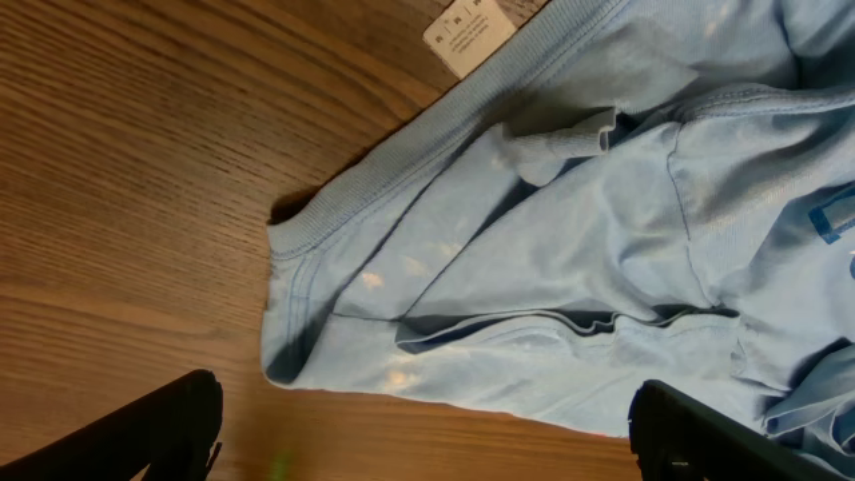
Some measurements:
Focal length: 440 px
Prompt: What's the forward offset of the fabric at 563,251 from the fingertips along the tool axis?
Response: about 116 millimetres

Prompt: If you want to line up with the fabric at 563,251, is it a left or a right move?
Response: right

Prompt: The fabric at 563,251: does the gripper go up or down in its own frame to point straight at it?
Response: down

